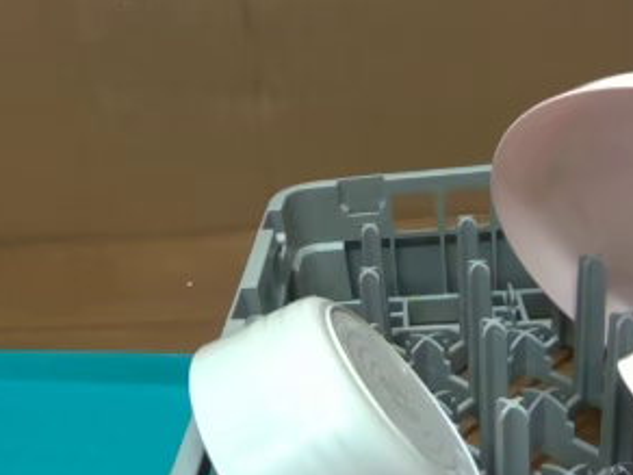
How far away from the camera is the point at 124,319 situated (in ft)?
1.72

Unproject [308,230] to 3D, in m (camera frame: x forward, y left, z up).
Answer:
(0.444, 0.006, 0.004)

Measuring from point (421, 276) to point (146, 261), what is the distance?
268 mm

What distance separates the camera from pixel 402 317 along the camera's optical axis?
442 mm

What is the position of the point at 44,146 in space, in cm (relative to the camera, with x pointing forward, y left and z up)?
(64.2, 25.6, 8.5)

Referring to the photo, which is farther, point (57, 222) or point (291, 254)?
point (57, 222)

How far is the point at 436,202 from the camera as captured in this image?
0.44 m

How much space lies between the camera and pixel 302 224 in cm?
44.1

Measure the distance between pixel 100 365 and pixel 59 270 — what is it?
0.21 meters

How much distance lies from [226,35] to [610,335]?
380mm

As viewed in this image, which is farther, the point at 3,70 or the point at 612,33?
the point at 3,70

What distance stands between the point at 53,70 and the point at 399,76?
0.993 ft

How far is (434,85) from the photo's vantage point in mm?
569

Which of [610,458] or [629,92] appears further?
[610,458]

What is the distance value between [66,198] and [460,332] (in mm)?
416

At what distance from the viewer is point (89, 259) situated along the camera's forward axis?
63.4cm

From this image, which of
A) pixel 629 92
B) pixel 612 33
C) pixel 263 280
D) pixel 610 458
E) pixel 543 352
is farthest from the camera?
pixel 612 33

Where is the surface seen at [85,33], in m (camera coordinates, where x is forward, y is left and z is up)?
(0.588, 0.198, 0.174)

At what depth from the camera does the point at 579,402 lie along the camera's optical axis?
1.184 feet

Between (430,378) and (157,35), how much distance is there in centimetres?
37.0

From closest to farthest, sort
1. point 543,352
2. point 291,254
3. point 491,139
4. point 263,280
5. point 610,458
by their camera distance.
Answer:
point 610,458 < point 263,280 < point 543,352 < point 291,254 < point 491,139

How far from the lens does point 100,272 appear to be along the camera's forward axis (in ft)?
1.99

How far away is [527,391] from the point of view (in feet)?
1.12
